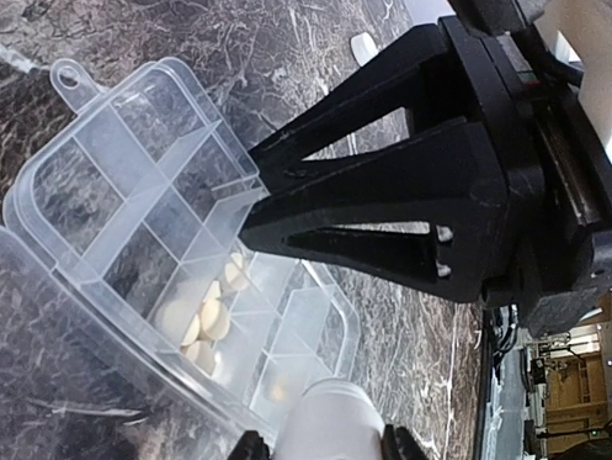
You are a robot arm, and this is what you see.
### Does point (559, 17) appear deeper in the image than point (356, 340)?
Nope.

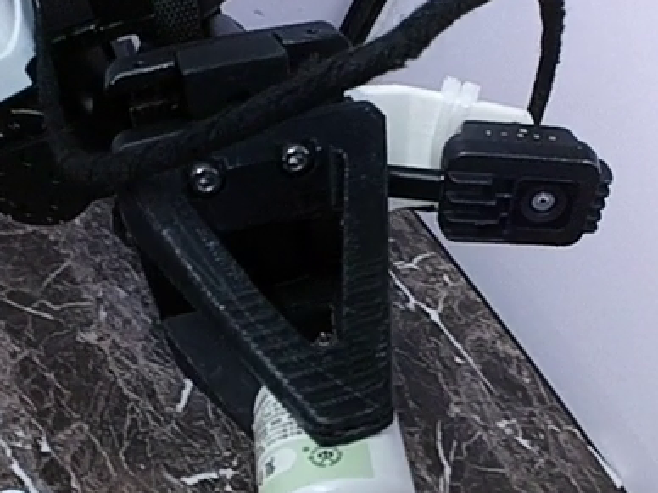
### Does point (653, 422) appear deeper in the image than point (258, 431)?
Yep.

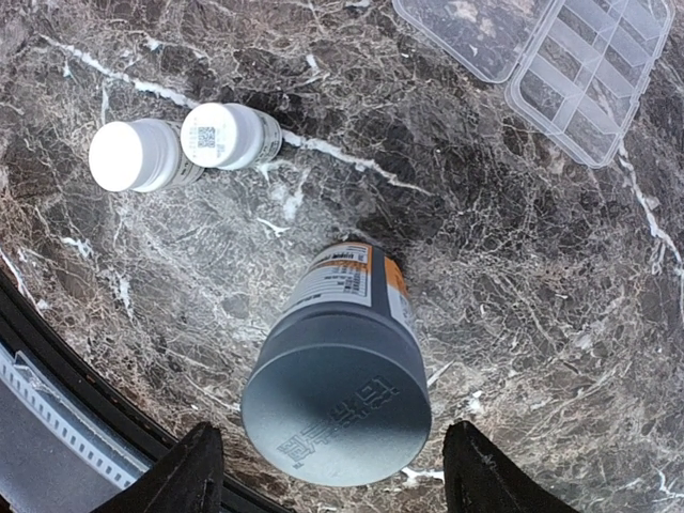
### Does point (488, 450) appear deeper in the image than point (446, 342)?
Nope.

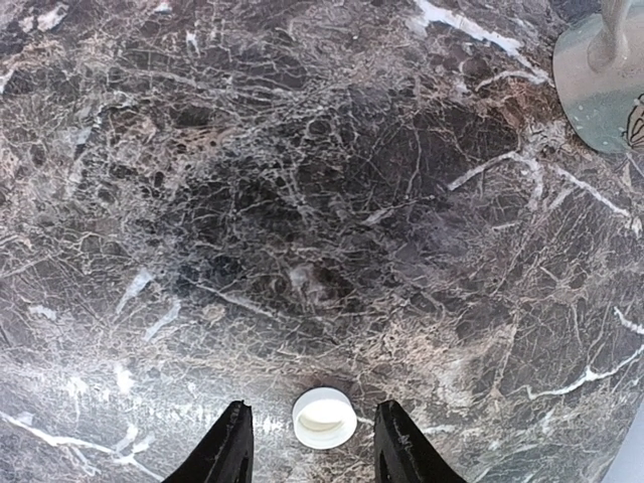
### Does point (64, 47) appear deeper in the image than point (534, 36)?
Nope.

